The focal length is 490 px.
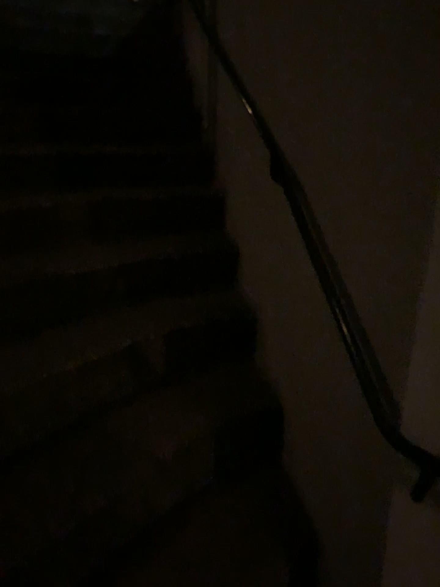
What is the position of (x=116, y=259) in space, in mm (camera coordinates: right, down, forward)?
(-388, -106, 1879)

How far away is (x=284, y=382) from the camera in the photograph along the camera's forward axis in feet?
4.99

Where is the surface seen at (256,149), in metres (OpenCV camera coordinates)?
(0.14, -0.50, 1.80)

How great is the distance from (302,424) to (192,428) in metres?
0.32

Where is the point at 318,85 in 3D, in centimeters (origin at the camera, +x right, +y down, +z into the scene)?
(24, -48, 117)

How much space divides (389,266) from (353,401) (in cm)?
34

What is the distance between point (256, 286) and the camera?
1.78m

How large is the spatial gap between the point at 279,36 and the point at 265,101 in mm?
204

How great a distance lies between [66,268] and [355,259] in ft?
3.54

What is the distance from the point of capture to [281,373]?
60.5 inches

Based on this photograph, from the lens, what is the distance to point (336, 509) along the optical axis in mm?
1178

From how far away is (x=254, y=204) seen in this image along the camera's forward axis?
1810 mm

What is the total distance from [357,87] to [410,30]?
180 mm

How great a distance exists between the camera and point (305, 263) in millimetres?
1375

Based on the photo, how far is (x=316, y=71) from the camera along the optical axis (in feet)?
3.89

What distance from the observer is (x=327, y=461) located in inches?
48.4

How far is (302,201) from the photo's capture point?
130cm
